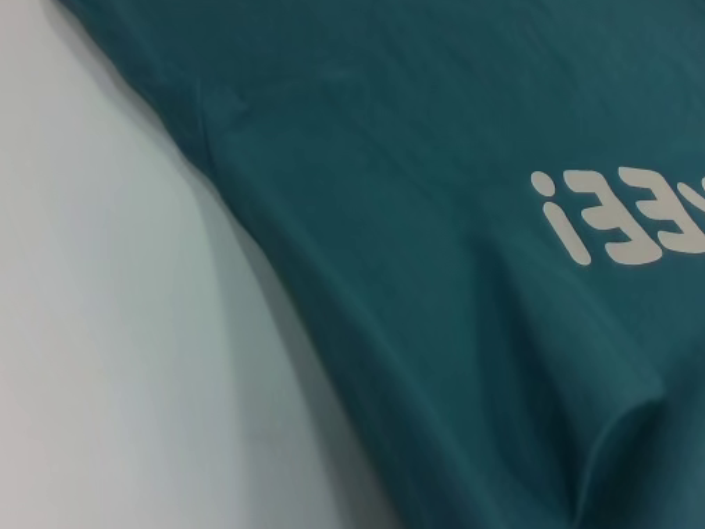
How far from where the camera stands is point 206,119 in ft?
1.08

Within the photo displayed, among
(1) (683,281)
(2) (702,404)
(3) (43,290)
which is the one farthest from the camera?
(1) (683,281)

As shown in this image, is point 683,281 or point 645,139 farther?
point 645,139

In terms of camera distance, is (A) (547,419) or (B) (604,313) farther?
(B) (604,313)

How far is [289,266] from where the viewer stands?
0.961 feet

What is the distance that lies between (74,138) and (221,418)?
119mm

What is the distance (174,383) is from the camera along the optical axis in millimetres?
245

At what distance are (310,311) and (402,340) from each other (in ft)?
0.11

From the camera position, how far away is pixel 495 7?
50.4 centimetres

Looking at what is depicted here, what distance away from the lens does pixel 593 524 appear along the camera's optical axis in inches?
10.62

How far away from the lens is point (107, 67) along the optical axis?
0.33 metres

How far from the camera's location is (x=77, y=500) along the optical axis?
21.1 centimetres

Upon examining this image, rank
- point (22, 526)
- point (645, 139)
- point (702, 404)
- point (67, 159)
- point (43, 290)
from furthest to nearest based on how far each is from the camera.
point (645, 139)
point (702, 404)
point (67, 159)
point (43, 290)
point (22, 526)

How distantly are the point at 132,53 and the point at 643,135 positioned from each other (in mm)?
276

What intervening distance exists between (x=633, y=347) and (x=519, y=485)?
98 millimetres

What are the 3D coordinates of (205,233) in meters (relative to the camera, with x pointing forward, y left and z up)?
(0.290, 0.051, 0.011)

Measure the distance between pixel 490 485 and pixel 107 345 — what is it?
12.3cm

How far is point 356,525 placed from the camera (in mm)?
237

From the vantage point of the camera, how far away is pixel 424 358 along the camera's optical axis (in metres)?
0.29

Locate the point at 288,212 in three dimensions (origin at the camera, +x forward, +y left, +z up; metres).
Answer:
(0.308, 0.023, 0.019)

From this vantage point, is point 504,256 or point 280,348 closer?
point 280,348

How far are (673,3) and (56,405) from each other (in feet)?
1.83

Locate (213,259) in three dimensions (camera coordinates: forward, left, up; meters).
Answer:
(0.283, 0.047, 0.002)
